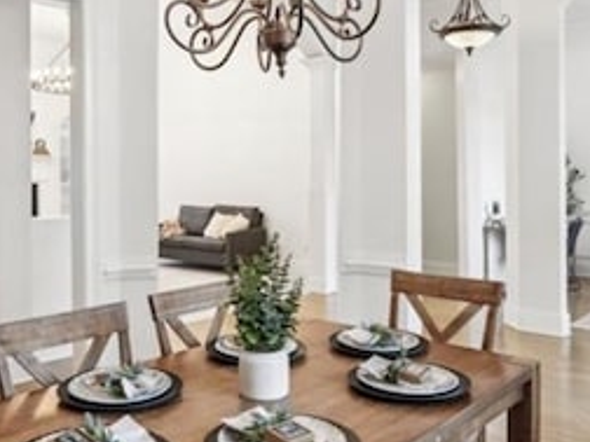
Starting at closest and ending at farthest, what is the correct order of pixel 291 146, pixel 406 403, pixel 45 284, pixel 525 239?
pixel 406 403 → pixel 45 284 → pixel 525 239 → pixel 291 146

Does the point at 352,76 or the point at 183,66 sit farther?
the point at 183,66

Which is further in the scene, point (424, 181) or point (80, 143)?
point (424, 181)

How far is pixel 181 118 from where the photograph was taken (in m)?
9.51

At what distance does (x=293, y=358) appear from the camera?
2097 mm

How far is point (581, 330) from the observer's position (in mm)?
5755

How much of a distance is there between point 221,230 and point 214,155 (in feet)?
4.35

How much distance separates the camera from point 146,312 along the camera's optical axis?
3.42 metres

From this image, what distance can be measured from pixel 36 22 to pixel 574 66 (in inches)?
257

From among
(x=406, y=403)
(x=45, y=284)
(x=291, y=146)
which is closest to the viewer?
(x=406, y=403)

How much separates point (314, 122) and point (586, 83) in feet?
11.4

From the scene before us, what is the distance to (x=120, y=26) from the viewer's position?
10.9 ft

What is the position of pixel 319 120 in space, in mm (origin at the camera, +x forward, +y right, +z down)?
(7374, 241, -1165)

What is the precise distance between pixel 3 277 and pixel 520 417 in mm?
3075

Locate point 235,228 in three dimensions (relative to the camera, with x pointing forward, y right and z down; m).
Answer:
(8.36, -0.81, 0.06)

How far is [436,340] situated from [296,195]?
20.0ft

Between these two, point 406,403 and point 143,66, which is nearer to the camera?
point 406,403

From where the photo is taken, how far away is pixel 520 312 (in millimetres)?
5718

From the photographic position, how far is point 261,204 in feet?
28.9

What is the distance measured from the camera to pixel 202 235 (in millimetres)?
8704

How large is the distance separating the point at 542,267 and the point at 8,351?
4.67m

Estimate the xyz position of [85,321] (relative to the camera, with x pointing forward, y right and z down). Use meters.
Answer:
(2.06, -0.68, 0.32)

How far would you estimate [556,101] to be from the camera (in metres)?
5.35
